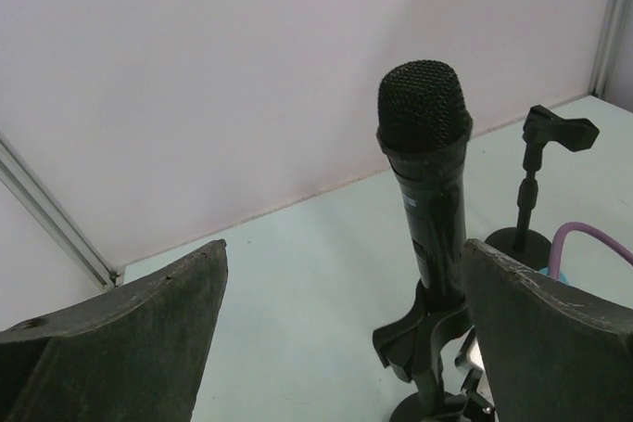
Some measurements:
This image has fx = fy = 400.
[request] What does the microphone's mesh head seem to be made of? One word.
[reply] Metal
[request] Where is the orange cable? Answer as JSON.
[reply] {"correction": "the cable is purple, not orange", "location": "right edge of the photo"}
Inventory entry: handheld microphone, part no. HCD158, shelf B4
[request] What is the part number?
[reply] The part number is HCD158.
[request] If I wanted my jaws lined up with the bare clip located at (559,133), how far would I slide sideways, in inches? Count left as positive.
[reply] -9.7
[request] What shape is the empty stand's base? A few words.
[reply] A flat, round disc
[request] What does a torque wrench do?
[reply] A torque wrench tightens a fastener to a set amount of turning force.
